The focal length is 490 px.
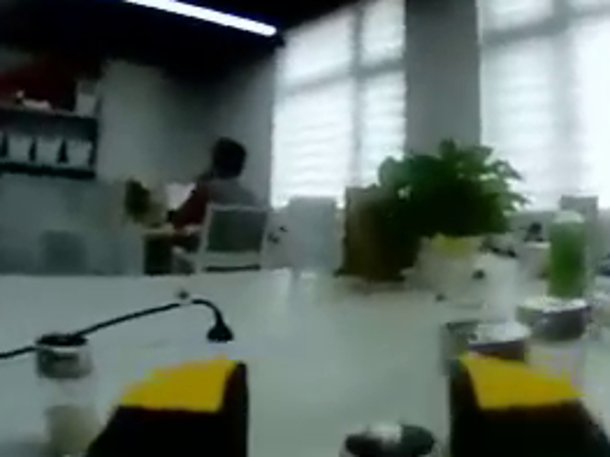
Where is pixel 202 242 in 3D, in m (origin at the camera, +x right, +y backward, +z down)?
(-0.576, -2.700, 0.087)

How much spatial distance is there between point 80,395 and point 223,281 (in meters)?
0.89

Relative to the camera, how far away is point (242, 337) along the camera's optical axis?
694 millimetres

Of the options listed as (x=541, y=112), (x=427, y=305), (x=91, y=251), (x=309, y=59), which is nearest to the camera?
(x=427, y=305)

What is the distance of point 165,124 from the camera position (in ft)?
18.01

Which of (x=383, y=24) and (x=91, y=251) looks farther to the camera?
(x=383, y=24)

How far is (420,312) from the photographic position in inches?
34.72

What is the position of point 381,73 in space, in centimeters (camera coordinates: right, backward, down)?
(59.3, -360.3, -120.9)

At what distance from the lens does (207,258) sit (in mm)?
2736

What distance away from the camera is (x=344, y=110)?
3957 mm

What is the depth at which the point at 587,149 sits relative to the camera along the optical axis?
2.30 metres

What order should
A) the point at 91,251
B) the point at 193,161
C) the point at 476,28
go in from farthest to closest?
1. the point at 193,161
2. the point at 476,28
3. the point at 91,251

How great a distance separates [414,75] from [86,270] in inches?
106.63

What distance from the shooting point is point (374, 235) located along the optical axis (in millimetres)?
1247

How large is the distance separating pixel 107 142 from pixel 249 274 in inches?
172.33

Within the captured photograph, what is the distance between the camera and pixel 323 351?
640 mm

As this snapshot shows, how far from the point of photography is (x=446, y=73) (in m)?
3.09

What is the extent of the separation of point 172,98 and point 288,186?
2117 millimetres

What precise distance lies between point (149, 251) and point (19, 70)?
3140mm

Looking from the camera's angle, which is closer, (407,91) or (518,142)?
(518,142)

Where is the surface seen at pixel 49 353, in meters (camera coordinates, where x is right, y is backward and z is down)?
(-0.177, -0.297, 0.093)

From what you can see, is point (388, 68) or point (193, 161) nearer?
point (388, 68)

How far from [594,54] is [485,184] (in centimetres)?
181.3
